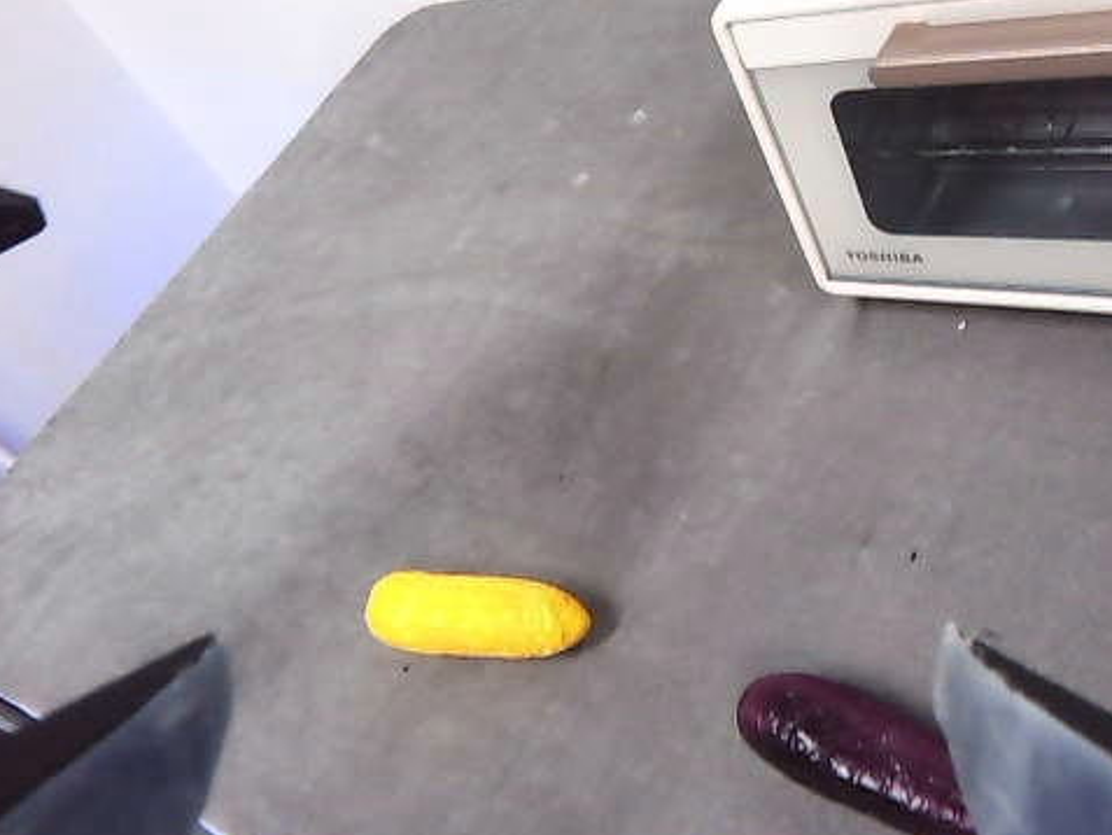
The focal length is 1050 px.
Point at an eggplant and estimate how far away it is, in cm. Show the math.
Location: (828, 733)
Edges: (853, 808), (902, 710)
Apparent size = sqrt((902 - 853)^2 + (808 - 710)^2) = 110 px
True size: about 4.3 cm
Distance = focal length * true size / apparent size = 1050 * 4.3 / 110 = 41.0 cm
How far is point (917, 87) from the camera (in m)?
0.438
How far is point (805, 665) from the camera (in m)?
0.477
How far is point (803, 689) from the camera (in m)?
0.433
